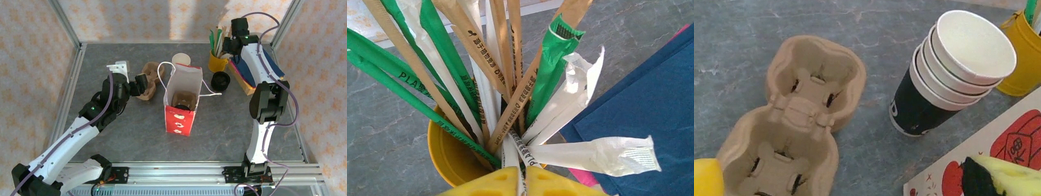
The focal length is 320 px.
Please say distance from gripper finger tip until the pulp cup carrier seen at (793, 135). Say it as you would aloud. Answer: twenty-four centimetres
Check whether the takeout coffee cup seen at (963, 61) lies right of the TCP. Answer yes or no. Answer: yes
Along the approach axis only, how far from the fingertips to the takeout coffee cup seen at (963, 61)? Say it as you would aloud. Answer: twenty centimetres
